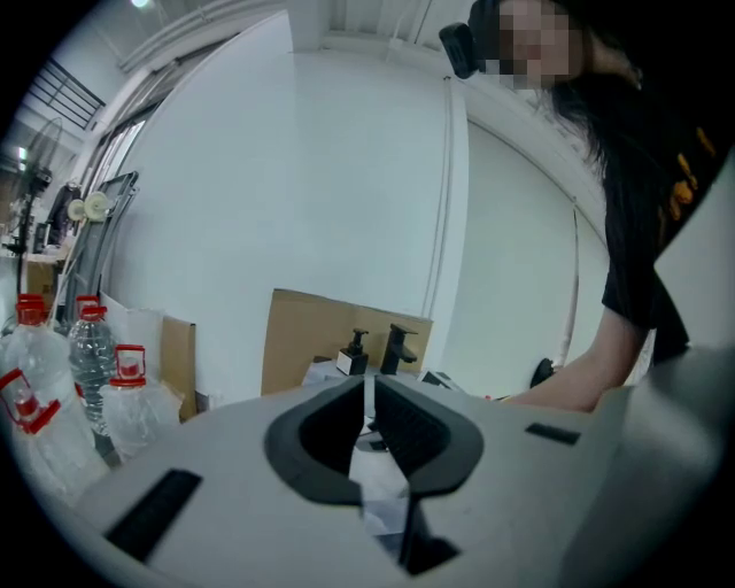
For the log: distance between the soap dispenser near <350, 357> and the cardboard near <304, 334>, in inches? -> 8.2 inches.
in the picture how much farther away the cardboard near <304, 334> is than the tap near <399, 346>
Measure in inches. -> 3.1 inches.
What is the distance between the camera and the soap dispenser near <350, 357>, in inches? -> 18.4 inches.
